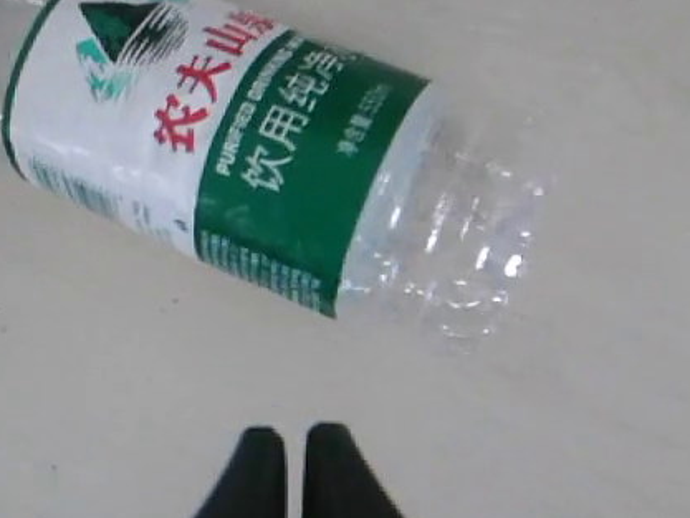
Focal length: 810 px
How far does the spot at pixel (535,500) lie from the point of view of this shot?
0.245 metres
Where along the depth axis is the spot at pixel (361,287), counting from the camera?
0.198 metres
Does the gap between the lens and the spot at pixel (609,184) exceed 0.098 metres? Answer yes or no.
Yes
